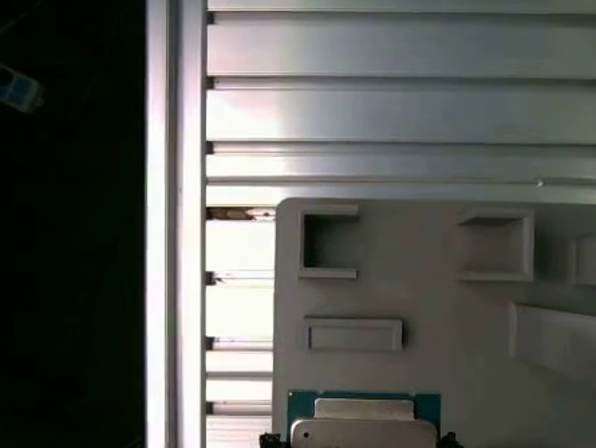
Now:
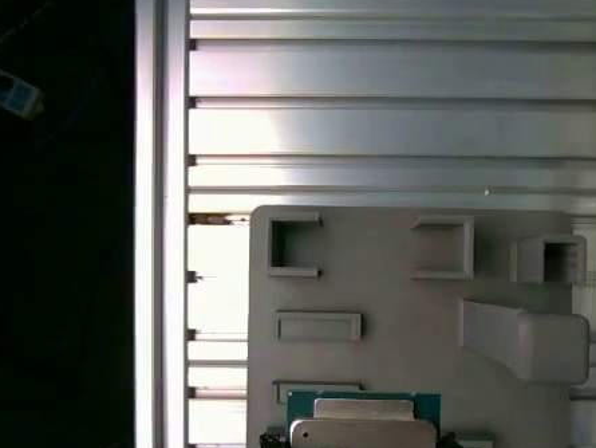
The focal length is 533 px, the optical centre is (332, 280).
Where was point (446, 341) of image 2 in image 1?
[496, 350]
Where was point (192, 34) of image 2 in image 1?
[210, 6]
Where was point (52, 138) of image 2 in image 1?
[53, 134]
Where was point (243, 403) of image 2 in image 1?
[267, 419]
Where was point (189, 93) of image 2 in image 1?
[207, 72]
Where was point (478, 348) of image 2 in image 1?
[539, 359]
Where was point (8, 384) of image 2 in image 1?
[7, 388]
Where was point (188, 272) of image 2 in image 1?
[205, 273]
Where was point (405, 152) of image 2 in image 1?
[448, 139]
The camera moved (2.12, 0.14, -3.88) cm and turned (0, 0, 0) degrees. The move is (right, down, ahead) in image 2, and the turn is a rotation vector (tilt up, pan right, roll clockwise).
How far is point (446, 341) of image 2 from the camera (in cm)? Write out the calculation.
Same point in image 1: (496, 350)
Lens distortion: small
Corrected for the turn = (496, 350) rotated by (0, 0, 0) degrees = (496, 350)
Parallax in x = 496 - 446 = 50 px
Pixels from centre = 496 - 332 = 164 px
Depth = (focal length * move right - pixels from centre * move ahead) / parallax = (533 * 2.12 - 164 * (-3.88)) / 50 = (1129.96 - (-636.32)) / 50 = 1766.28 / 50 = 35.3 cm
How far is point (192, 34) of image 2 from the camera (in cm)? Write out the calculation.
Same point in image 1: (210, 6)
Lens distortion: small
Corrected for the turn = (210, 6) rotated by (0, 0, 0) degrees = (210, 6)
Parallax in y = 6 - 34 = -28 px
Pixels from centre = 6 - 280 = -274 px
Depth = (focal length * move down - pixels from centre * move ahead) / parallax = (533 * 0.14 - (-274) * (-3.88)) / (-28) = (74.62 - 1063.12) / (-28) = -988.5 / (-28) = 35.3 cm
